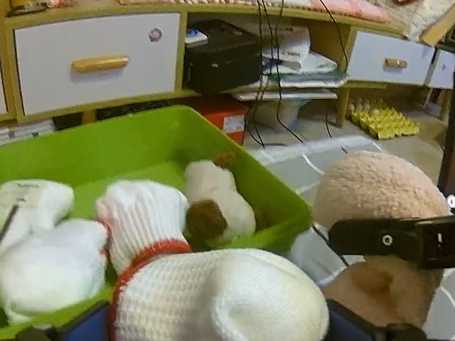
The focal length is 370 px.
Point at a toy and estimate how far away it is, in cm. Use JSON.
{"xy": [216, 201], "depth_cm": 29.9}
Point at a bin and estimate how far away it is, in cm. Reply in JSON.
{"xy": [132, 141], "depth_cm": 38.1}
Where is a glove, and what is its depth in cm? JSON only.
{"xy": [216, 315], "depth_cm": 10.4}
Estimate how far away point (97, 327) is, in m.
0.115
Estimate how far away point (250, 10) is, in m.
0.802
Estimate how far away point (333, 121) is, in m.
1.291
